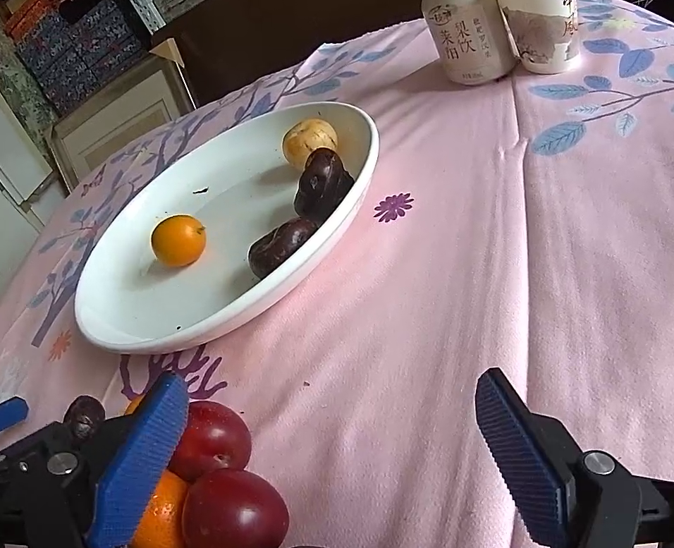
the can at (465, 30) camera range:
291 mm
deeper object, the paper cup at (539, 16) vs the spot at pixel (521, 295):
the paper cup at (539, 16)
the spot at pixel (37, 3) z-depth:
1042 mm
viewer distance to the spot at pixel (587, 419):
130 mm
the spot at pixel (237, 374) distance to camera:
222 mm
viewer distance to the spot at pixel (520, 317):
172 mm
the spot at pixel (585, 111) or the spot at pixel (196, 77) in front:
the spot at pixel (585, 111)
